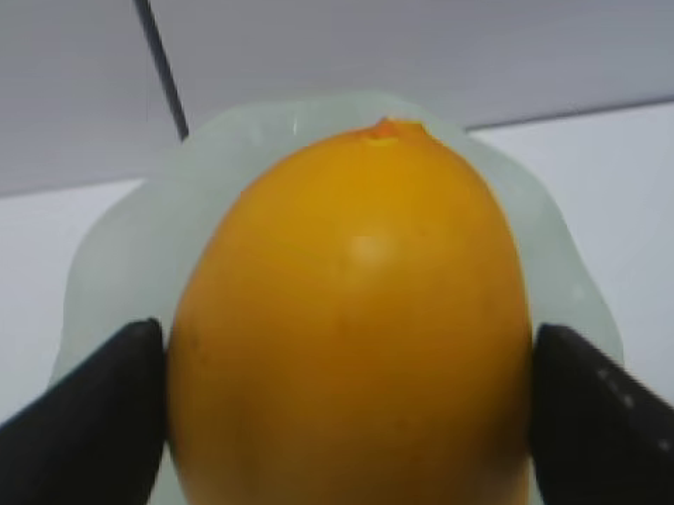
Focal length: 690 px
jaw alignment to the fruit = Right 0.0 cm, then up 2.3 cm
